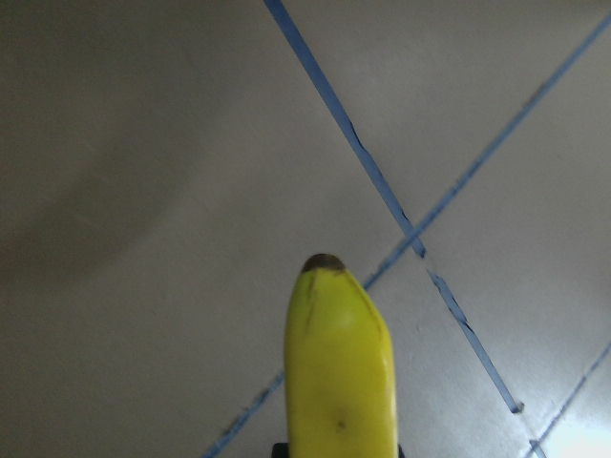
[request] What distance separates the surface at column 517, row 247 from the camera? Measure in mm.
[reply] The depth is 453 mm.
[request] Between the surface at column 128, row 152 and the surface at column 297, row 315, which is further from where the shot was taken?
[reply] It would be the surface at column 128, row 152.
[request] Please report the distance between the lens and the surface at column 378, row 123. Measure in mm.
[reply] Maybe 330 mm.
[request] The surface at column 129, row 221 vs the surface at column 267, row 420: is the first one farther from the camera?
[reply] No.
